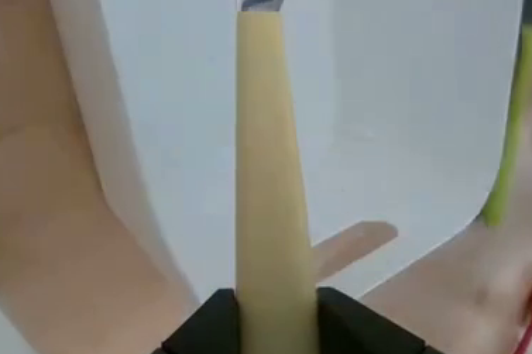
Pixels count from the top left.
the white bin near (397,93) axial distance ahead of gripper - 0.106 m
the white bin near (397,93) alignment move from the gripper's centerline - right 0.060 m / up 0.041 m
